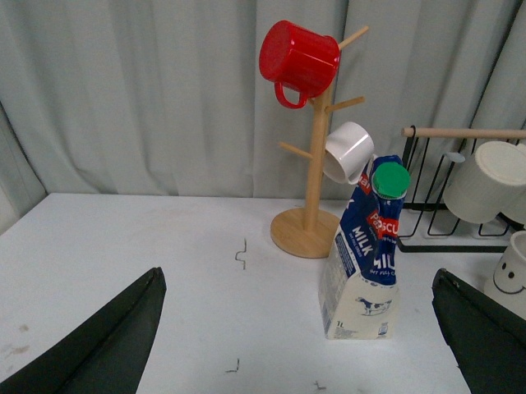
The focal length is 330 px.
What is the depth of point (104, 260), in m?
0.48
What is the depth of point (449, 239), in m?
0.53
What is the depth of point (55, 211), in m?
0.59
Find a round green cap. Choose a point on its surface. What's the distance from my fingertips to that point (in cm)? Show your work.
Where the fingertips would meet: pixel (291, 271), depth ≈ 10.2 cm
Round green cap: pixel (391, 178), depth ≈ 28.0 cm
Forward = object depth − fingertip depth = 28.0 − 10.2 = 17.8 cm
Right of the fingertips ≈ 10.1 cm
Down from the fingertips ≈ -4.2 cm
Distance = √(forward² + right² + down²) = √(17.8² + 10.1² + (-4.2)²) = 20.9 cm
